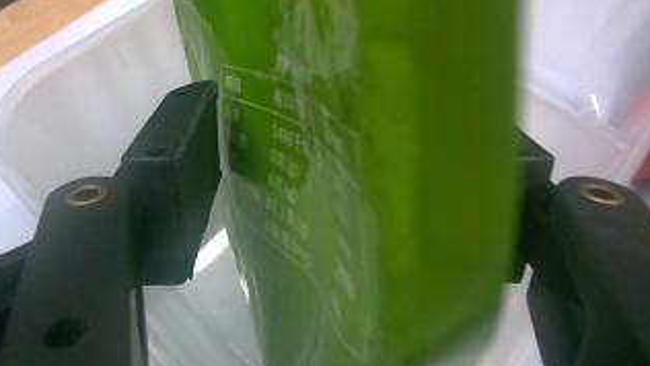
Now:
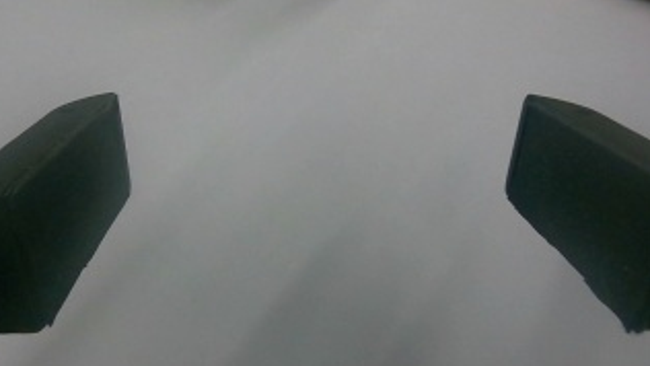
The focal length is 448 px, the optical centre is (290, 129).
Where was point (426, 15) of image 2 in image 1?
out of view
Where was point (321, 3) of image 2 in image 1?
out of view
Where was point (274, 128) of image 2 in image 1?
out of view
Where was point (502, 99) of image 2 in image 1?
out of view
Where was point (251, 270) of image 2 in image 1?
out of view
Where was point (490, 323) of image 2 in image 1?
out of view
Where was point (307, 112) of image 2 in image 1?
out of view
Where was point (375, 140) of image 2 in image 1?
out of view
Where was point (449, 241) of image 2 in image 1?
out of view
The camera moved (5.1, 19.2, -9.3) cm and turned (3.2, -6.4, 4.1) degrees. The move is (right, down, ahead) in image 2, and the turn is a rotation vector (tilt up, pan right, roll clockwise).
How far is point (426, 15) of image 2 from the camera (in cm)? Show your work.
Match in image 1: out of view, so can't triangulate
Estimated depth ≈ 20.5 cm
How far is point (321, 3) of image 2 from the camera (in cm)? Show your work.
Match in image 1: out of view, so can't triangulate
Estimated depth ≈ 22.0 cm
